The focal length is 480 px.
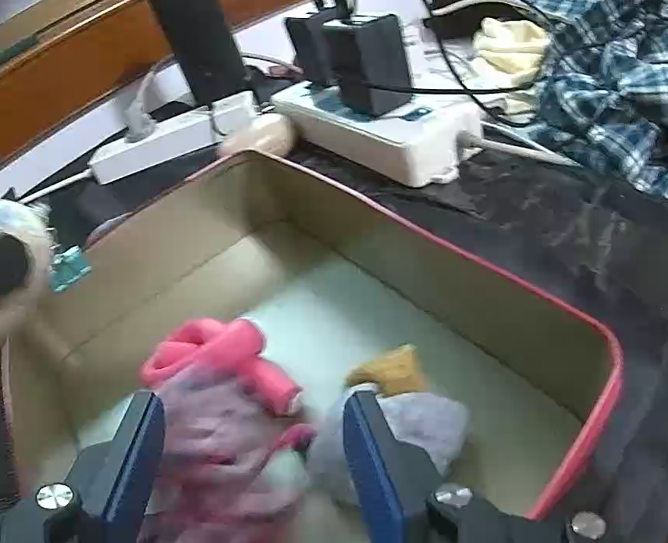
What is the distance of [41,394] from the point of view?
0.667 feet

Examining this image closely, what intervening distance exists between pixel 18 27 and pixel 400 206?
0.632 metres

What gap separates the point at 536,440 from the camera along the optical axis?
0.162 meters

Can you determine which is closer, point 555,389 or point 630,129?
point 555,389

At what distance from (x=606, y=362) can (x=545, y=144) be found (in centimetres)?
26.9

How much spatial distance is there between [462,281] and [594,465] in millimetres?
87

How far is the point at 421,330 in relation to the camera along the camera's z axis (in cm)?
21.8

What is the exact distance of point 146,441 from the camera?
0.313 ft

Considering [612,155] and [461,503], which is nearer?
[461,503]

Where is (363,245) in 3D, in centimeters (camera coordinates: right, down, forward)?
(1.4, -1.3, 23.5)

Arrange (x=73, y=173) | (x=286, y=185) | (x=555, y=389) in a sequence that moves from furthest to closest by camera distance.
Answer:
(x=73, y=173) > (x=286, y=185) > (x=555, y=389)

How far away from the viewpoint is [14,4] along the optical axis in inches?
46.87

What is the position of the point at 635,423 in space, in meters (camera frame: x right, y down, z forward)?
(0.121, 0.057, 0.155)

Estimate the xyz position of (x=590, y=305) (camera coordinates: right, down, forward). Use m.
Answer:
(0.121, 0.015, 0.202)

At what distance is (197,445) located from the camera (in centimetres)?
15.3

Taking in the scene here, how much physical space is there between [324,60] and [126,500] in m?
0.370

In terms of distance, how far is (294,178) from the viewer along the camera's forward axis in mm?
255

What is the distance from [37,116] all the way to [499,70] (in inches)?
22.87

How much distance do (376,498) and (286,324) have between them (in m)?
0.161

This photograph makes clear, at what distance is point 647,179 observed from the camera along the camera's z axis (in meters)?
0.275

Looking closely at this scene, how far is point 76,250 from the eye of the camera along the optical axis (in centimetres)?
24.3

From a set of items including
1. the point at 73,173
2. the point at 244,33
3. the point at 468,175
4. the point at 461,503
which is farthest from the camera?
the point at 244,33

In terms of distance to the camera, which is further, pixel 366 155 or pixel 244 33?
pixel 244 33
